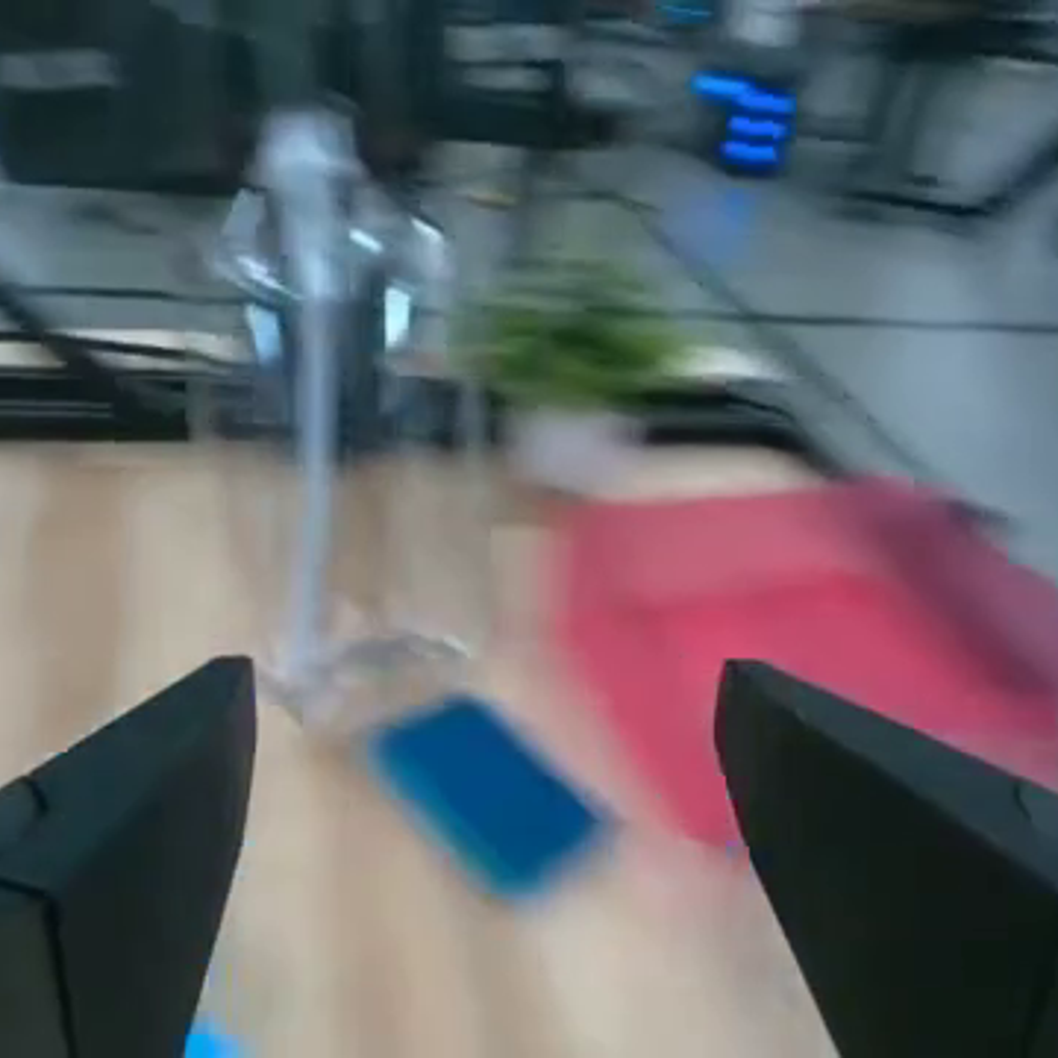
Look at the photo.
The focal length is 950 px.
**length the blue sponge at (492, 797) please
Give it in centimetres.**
10.4

